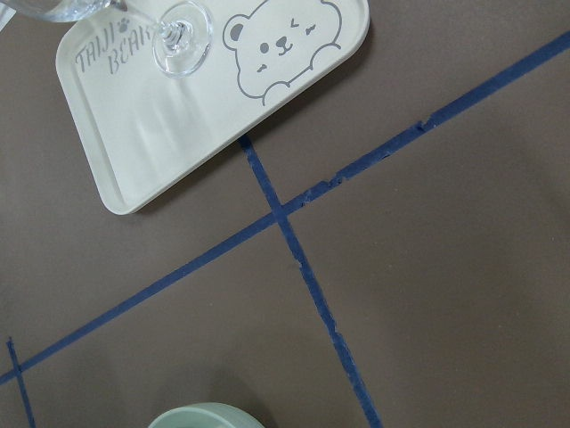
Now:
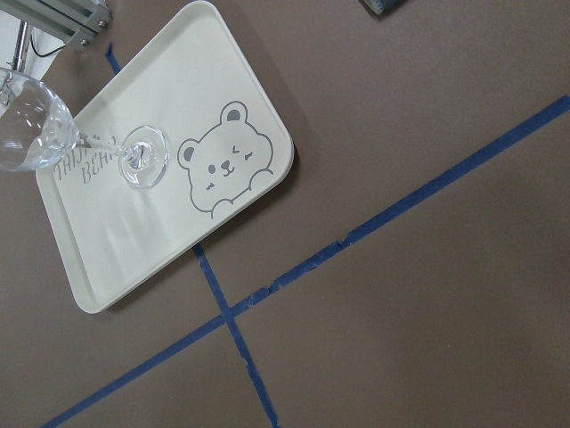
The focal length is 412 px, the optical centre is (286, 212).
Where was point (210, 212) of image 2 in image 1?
[261, 98]
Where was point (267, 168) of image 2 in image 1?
[333, 43]
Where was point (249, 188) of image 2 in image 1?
[310, 67]
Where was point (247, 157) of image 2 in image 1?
[308, 31]
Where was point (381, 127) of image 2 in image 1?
out of view
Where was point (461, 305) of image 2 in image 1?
out of view
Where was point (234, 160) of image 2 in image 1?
[292, 35]
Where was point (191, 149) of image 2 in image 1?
[240, 26]
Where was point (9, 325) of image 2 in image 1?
[27, 233]
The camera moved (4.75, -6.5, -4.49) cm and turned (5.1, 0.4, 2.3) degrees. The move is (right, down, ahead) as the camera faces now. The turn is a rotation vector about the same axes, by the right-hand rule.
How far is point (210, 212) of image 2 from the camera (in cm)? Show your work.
Match in image 1: (261, 98)
Lens distortion: small
Corrected for the turn = (261, 98) rotated by (-5.1, -0.4, -2.3) degrees = (255, 138)
Parallax in y = 138 - 212 = -74 px
Pixels from centre = 138 - 212 = -74 px
Depth = (focal length * move down - pixels from centre * move ahead) / parallax = (412 * (-6.5) - (-74) * (-4.49)) / (-74) = (-2678 - 332.26) / (-74) = -3010.26 / (-74) = 40.7 cm
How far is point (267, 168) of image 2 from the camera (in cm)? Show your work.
Match in image 1: (333, 43)
Lens distortion: small
Corrected for the turn = (333, 43) rotated by (-5.1, -0.4, -2.3) degrees = (323, 83)
Parallax in y = 83 - 168 = -85 px
Pixels from centre = 83 - 212 = -129 px
Depth = (focal length * move down - pixels from centre * move ahead) / parallax = (412 * (-6.5) - (-129) * (-4.49)) / (-85) = (-2678 - 579.21) / (-85) = -3257.21 / (-85) = 38.3 cm
